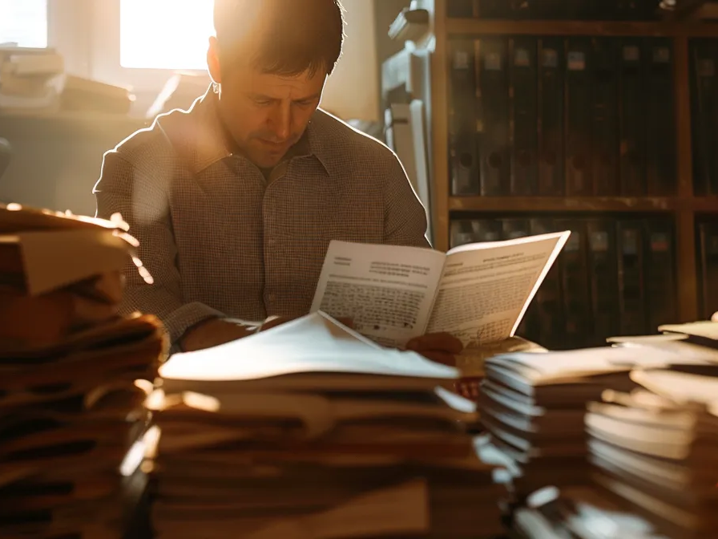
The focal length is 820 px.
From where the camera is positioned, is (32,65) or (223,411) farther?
(32,65)

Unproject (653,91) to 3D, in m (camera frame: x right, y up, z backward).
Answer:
(0.85, 0.52, -2.37)

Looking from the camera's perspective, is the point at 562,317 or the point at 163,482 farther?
the point at 562,317

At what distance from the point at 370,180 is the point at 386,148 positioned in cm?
11

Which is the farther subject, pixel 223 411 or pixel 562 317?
pixel 562 317

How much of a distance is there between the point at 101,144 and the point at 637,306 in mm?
1867

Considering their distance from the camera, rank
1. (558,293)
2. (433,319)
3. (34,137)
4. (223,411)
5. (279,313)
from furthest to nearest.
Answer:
(34,137), (558,293), (279,313), (433,319), (223,411)

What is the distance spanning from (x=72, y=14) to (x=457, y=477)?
309cm

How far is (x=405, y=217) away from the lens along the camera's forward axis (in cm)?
179

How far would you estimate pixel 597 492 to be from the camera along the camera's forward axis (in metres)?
0.53

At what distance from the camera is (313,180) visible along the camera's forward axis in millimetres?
1708

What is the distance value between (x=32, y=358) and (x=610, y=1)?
229cm

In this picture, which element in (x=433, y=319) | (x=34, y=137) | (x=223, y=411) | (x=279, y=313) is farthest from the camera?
(x=34, y=137)

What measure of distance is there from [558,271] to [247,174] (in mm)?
1067

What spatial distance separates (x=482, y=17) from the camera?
2.38 m

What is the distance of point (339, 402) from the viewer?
47 cm

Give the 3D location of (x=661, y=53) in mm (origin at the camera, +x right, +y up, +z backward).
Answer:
(876, 625, -2373)

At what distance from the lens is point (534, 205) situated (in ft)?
7.69

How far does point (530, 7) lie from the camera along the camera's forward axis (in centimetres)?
237

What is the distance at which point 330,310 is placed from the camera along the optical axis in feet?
3.76

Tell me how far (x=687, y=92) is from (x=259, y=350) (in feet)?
7.01

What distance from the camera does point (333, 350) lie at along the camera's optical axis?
22.5 inches

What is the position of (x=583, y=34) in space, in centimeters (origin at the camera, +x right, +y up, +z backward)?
(65, 68, -237)
